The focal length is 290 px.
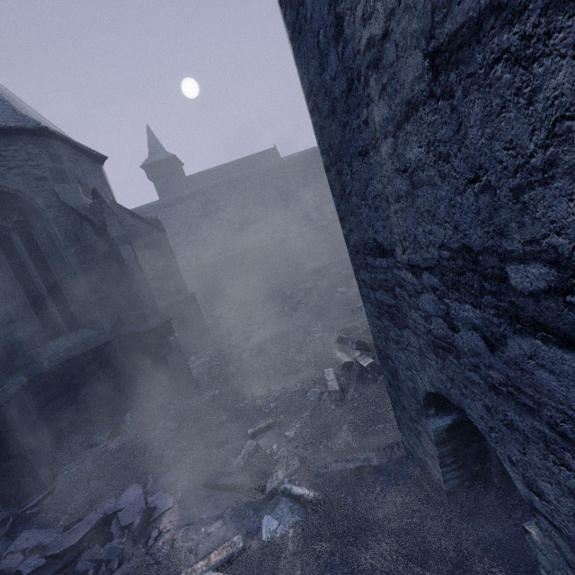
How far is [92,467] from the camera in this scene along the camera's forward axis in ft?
19.7

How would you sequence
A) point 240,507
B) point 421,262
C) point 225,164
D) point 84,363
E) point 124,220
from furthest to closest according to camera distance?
point 225,164, point 124,220, point 84,363, point 240,507, point 421,262

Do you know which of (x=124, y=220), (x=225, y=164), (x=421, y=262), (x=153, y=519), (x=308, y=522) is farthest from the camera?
(x=225, y=164)

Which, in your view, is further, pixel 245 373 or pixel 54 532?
pixel 245 373

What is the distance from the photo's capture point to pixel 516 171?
1.10 meters

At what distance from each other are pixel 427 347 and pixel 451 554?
213 cm

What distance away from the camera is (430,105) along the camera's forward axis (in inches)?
55.9

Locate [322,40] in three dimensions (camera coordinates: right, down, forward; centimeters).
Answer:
(29, -201, 234)

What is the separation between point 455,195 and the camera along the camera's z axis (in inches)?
57.5

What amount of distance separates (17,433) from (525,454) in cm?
737

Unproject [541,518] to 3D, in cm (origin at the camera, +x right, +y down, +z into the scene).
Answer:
(147, 134, 166)

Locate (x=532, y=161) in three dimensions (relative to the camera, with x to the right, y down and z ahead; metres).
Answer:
(0.88, -0.45, 1.03)

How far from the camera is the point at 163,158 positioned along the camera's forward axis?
3400 cm

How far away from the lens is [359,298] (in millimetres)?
10797

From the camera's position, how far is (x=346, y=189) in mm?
2961

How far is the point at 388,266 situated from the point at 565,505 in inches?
70.0

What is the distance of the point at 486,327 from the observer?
1.57m

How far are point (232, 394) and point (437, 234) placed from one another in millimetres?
5946

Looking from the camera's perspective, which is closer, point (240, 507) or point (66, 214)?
point (240, 507)

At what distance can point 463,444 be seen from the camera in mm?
2977

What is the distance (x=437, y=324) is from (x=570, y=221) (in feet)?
4.00

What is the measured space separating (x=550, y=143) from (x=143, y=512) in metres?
5.95
